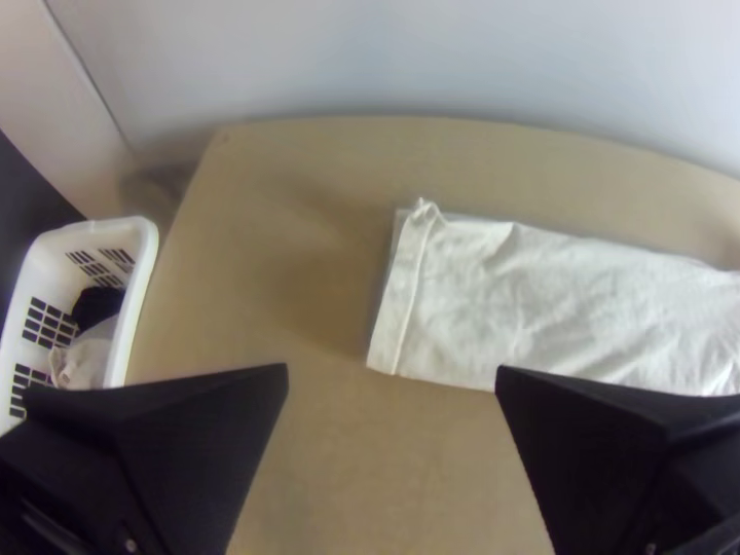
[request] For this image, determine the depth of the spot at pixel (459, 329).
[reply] 26 cm from the camera.
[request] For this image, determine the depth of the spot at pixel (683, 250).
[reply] 26 cm from the camera.
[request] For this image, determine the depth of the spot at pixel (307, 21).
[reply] 37 cm from the camera.
